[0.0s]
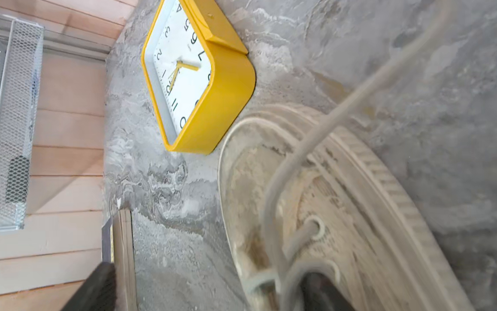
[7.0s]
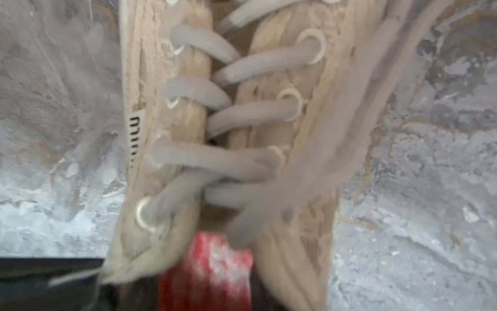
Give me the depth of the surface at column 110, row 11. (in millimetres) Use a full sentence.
The range from the camera to the surface at column 110, row 11 is 134 mm.
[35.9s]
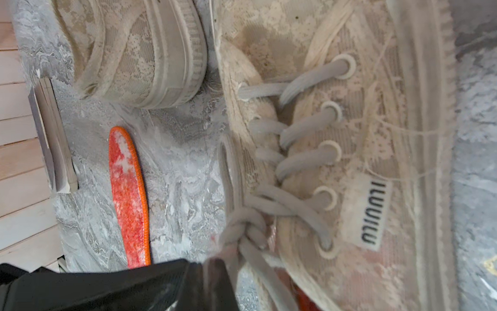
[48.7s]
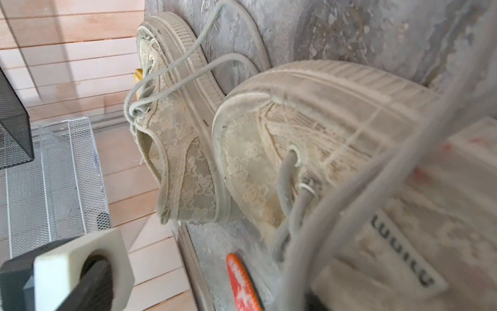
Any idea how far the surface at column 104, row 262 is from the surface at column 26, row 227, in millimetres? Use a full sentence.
The Euclidean distance from the surface at column 104, row 262 to the surface at column 26, row 227 measures 620 mm.
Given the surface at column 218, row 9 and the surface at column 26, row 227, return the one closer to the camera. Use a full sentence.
Of the two, the surface at column 218, row 9 and the surface at column 26, row 227, the one nearest the camera is the surface at column 218, row 9.
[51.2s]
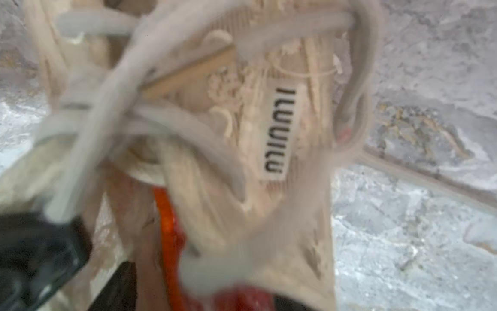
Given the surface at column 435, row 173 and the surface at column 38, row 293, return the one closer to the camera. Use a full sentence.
In the depth comparison of the surface at column 435, row 173 and the surface at column 38, row 293, the closer one is the surface at column 38, row 293.
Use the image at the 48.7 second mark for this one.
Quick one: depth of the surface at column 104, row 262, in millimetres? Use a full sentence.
The surface at column 104, row 262 lies at roughly 91 mm from the camera.
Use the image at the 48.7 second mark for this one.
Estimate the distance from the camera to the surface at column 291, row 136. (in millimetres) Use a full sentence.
The camera is separated from the surface at column 291, row 136 by 133 mm.
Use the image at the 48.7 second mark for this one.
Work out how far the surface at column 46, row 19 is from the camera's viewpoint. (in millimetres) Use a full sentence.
Relative to the camera, the surface at column 46, row 19 sits at a depth of 449 mm.
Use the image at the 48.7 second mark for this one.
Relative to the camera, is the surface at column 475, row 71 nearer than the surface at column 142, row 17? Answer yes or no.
yes
